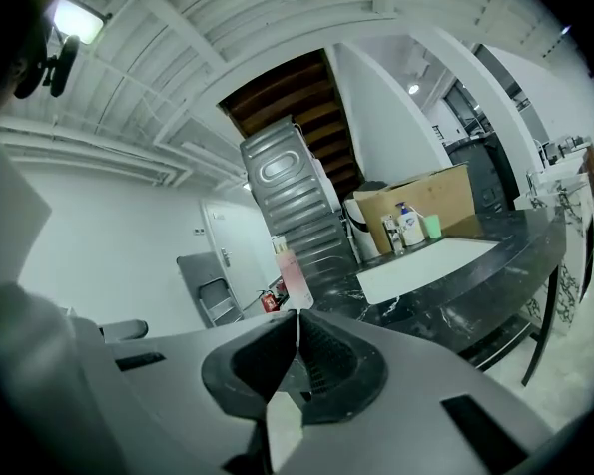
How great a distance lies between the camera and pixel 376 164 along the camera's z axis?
1.766 metres

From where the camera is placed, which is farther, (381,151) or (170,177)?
(170,177)

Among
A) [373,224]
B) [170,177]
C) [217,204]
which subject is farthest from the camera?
[217,204]

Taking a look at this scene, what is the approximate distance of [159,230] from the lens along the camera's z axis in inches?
60.21

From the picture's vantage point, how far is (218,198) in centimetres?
285.9

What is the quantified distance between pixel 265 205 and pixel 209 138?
66.57 inches

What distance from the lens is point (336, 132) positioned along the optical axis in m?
1.769

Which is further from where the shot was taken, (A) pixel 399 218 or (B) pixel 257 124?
(B) pixel 257 124

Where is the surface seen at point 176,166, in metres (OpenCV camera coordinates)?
(-1.574, -0.929, 1.548)

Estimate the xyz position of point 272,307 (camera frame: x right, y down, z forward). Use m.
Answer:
(-0.219, 0.615, 1.237)

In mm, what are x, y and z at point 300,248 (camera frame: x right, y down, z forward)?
(27, 79, 1020)

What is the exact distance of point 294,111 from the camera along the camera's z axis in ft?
5.019

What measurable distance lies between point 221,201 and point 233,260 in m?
1.308

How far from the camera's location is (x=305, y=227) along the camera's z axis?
3.287ft

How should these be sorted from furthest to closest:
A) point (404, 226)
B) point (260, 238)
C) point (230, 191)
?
point (260, 238), point (230, 191), point (404, 226)

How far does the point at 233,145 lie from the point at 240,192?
199.7cm

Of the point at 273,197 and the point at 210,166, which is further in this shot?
the point at 210,166

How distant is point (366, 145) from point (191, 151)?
2.335 meters

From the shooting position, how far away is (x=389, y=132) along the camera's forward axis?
1112mm

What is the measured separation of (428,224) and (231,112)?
2072 mm

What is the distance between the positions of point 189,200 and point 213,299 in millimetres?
1643

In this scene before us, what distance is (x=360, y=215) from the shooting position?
147.8cm

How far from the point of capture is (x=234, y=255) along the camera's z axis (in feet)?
8.895
